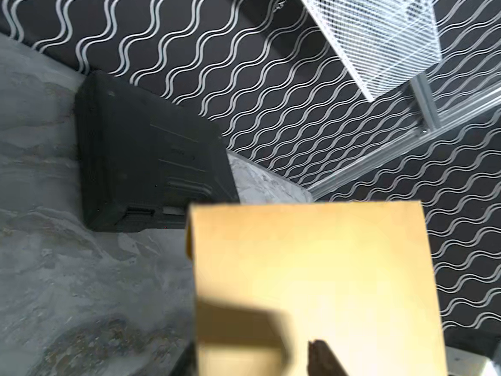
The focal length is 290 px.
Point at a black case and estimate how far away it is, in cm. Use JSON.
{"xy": [153, 161], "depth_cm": 36.4}
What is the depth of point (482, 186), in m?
0.715
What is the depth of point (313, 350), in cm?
8.6
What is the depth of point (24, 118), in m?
0.325
